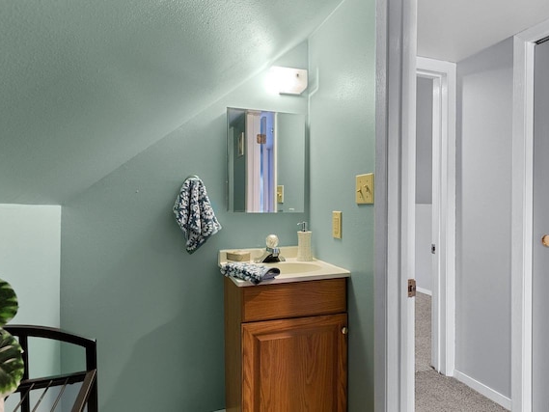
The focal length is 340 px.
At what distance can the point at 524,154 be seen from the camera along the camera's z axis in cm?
187

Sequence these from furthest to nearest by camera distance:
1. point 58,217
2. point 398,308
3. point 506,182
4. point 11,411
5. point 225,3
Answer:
1. point 506,182
2. point 58,217
3. point 398,308
4. point 11,411
5. point 225,3

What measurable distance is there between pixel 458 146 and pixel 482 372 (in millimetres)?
1481

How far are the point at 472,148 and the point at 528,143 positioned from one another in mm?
377

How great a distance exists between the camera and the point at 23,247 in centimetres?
114

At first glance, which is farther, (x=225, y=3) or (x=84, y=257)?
(x=84, y=257)

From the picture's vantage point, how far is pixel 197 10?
0.66 meters

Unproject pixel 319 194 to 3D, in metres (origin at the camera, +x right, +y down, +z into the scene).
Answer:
(0.26, -0.07, 1.95)

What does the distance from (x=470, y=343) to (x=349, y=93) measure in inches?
72.1

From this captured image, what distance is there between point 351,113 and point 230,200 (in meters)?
0.82

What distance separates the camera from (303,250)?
195 cm

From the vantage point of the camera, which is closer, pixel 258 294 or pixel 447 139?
pixel 258 294

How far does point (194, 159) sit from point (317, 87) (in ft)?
2.70

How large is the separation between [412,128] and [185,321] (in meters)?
1.50

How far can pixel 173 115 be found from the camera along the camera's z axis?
4.62ft

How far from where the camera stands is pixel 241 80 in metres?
1.76

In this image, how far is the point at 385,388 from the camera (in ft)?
4.42

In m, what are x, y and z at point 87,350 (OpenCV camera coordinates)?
(-0.39, 0.30, 0.72)

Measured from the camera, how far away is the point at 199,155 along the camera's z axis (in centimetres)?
190

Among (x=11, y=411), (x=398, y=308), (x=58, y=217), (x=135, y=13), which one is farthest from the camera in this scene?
(x=58, y=217)

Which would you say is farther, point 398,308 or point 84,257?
point 84,257

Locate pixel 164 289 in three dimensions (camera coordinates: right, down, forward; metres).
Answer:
(-0.59, 0.45, 1.85)

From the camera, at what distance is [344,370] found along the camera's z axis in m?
1.62
